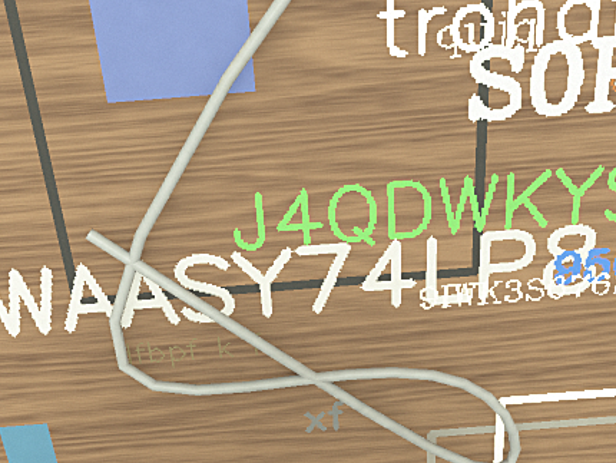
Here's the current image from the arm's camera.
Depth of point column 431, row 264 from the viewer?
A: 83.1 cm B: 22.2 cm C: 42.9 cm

B: 22.2 cm

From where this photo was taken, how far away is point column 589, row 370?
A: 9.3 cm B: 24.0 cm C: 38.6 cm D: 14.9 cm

B: 24.0 cm

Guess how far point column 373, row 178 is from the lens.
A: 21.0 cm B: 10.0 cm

A: 21.0 cm

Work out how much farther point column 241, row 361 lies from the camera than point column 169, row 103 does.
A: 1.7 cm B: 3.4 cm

B: 3.4 cm

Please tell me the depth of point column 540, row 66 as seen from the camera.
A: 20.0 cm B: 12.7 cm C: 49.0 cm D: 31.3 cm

A: 20.0 cm

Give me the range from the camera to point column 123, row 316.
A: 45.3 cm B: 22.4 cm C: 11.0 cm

B: 22.4 cm

